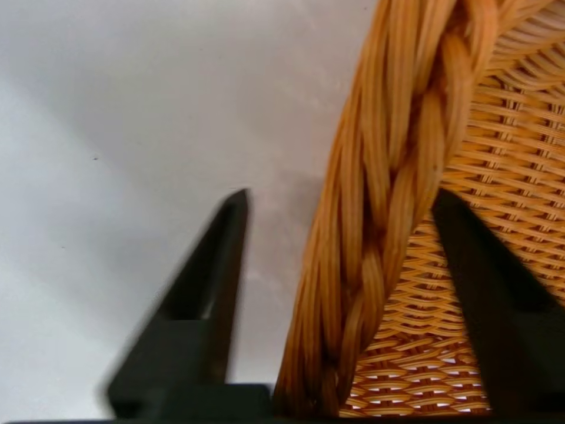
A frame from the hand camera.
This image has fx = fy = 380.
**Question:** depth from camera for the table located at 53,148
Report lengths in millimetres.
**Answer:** 112 mm or so.

